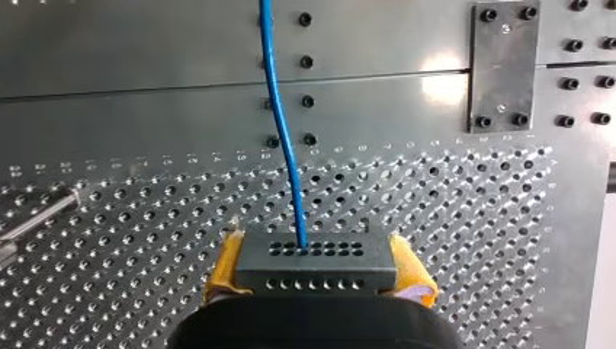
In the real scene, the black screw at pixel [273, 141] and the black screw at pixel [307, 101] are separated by 0.042 m, point to point.
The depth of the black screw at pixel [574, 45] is 0.343 m.
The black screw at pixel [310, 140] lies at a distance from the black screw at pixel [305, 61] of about 0.061 m.
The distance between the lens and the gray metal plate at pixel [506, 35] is 0.338 m.
